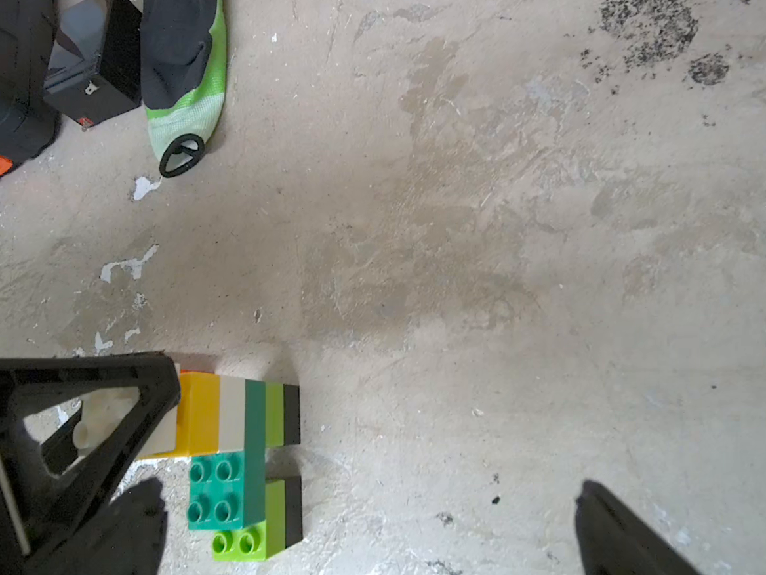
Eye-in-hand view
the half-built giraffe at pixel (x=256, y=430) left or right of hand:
Left
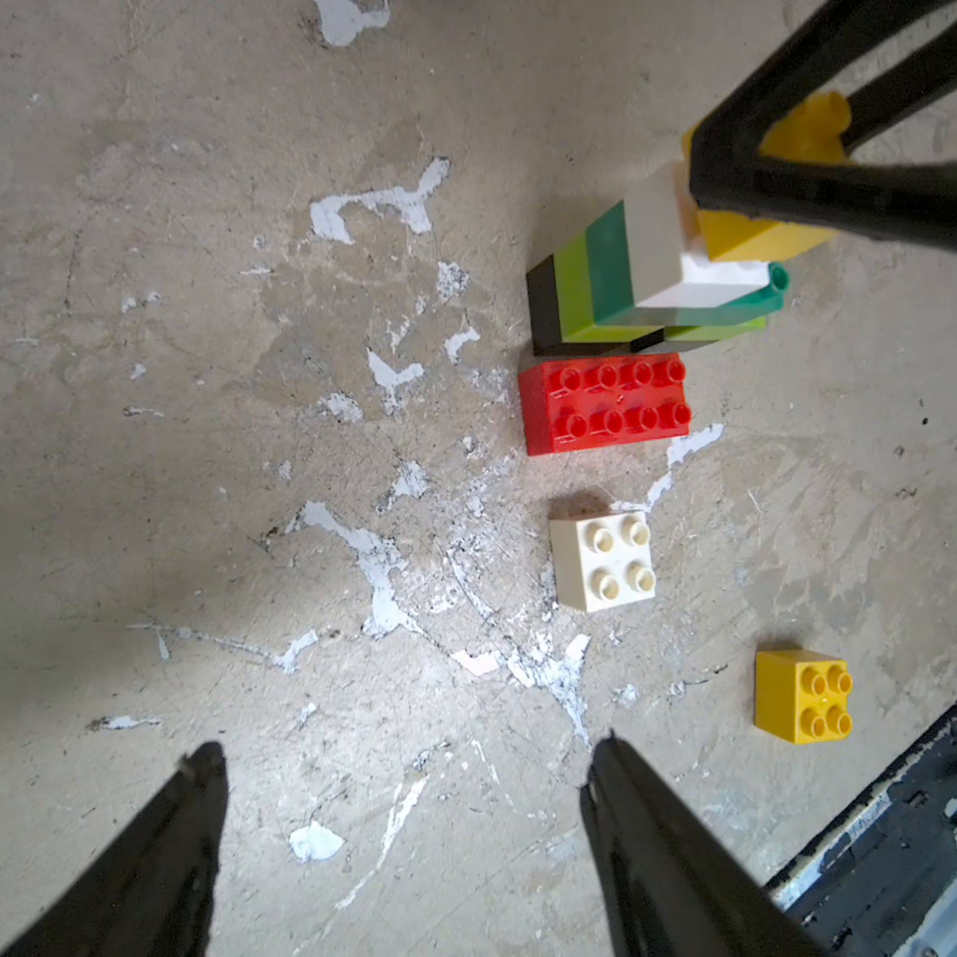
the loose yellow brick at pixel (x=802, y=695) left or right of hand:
Right
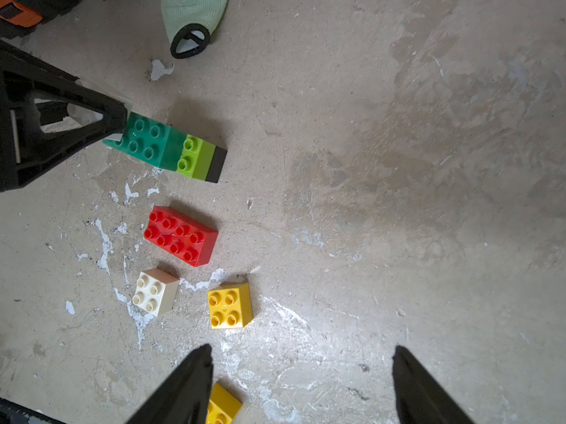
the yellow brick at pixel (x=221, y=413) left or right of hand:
Left
